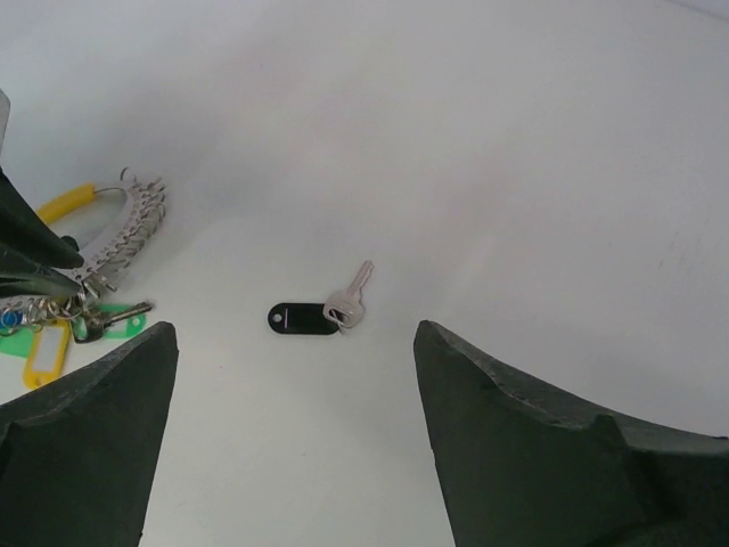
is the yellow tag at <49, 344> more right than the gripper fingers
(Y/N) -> N
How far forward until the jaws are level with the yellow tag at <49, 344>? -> 84 millimeters
